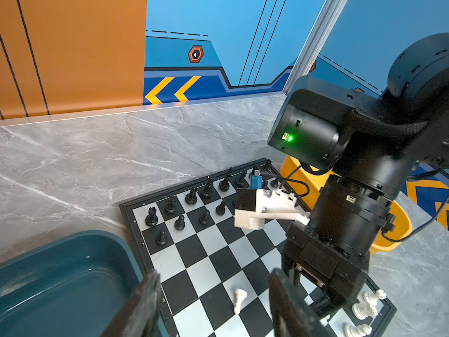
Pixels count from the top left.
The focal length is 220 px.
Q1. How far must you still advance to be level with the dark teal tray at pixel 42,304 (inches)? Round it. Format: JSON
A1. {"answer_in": 3}

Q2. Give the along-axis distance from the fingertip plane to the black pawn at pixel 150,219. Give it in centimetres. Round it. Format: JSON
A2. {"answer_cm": 18}

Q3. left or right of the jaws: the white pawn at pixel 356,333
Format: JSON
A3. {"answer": "right"}

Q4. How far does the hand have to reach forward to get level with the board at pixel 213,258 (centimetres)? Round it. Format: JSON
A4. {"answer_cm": 15}

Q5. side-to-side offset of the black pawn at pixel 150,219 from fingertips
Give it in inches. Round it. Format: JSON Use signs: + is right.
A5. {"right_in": -4}

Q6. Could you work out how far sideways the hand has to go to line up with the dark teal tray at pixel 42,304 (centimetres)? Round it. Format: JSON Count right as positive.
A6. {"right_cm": -19}

